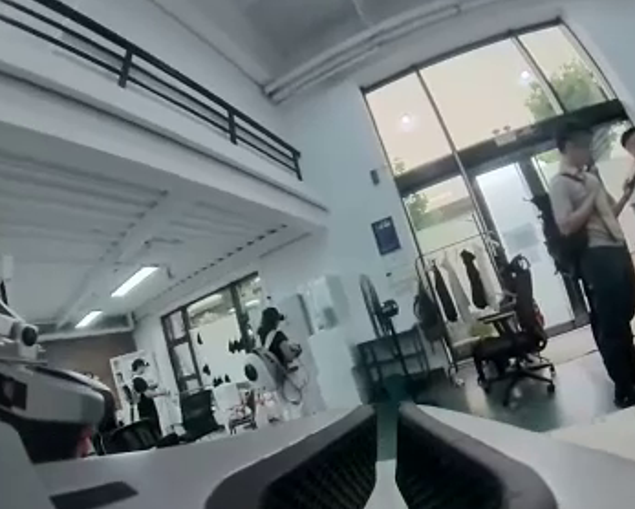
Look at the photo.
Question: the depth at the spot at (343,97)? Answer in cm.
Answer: roughly 417.9 centimeters

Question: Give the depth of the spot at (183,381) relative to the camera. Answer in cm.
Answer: roughly 569.4 centimeters

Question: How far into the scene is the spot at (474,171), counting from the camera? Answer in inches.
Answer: roughly 129.6 inches

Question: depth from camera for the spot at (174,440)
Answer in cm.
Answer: roughly 138.3 centimeters

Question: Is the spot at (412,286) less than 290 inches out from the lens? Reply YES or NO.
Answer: YES

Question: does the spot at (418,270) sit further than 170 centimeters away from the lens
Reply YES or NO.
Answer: YES

